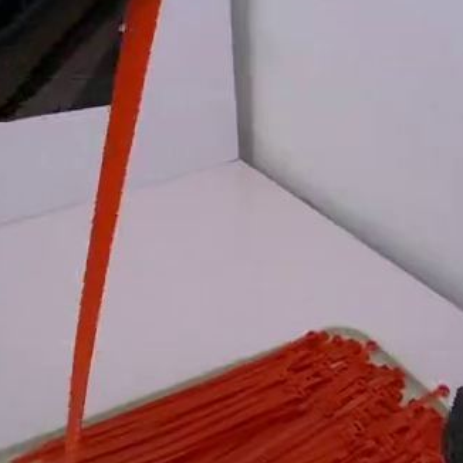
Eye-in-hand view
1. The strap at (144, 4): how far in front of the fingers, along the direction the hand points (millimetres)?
24 mm.
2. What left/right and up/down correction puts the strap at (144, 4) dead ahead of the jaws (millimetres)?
Left: 6 mm and up: 65 mm.
